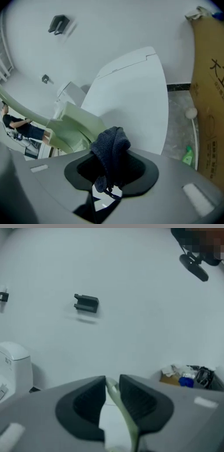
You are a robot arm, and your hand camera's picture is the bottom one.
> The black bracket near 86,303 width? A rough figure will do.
Approximately 4 inches.
